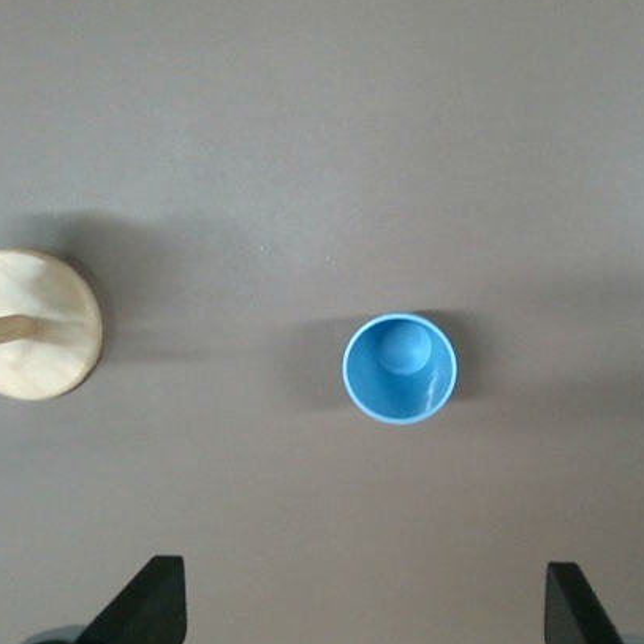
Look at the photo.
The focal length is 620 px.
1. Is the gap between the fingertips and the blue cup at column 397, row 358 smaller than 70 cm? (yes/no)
yes
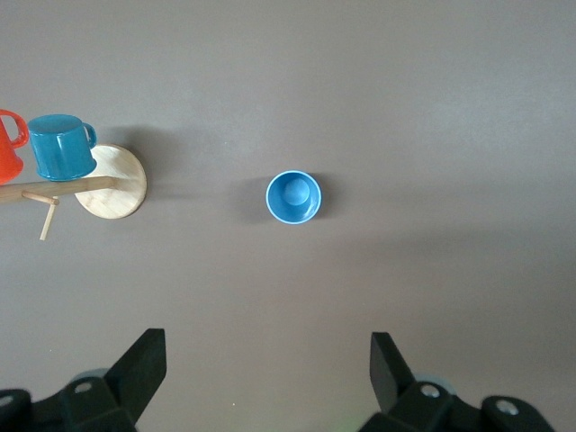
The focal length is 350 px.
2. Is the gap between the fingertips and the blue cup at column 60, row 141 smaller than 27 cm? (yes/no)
no
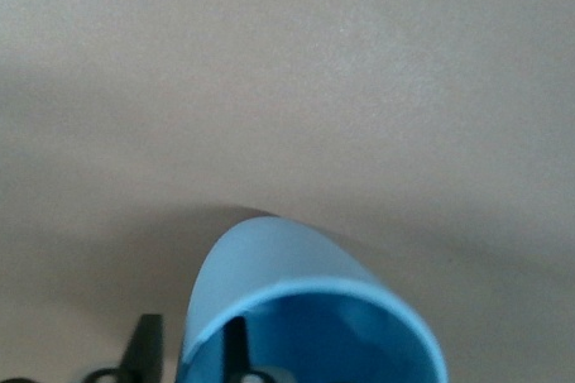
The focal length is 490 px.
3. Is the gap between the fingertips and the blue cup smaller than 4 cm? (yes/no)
no
